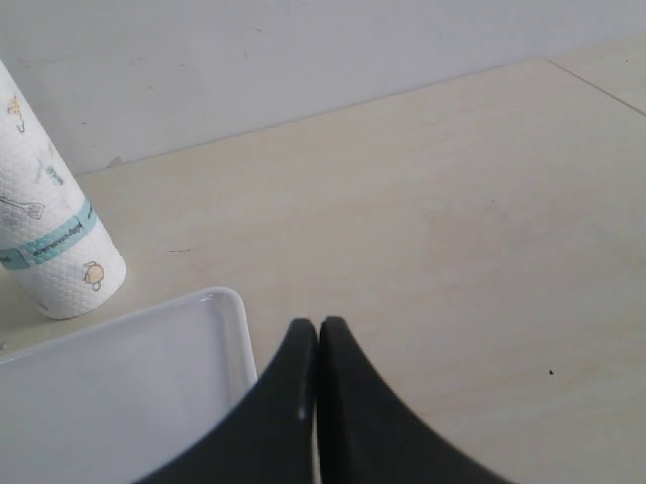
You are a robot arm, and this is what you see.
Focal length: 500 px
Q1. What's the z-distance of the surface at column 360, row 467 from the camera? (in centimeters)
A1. 6.2 cm from the camera.

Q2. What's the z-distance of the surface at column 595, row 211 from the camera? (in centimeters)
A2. 39.7 cm from the camera.

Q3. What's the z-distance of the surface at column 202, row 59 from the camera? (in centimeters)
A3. 60.6 cm from the camera.

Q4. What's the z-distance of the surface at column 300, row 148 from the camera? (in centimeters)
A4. 60.0 cm from the camera.

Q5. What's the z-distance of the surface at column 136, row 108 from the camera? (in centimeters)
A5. 62.9 cm from the camera.

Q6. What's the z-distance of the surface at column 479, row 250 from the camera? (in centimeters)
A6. 38.8 cm from the camera.

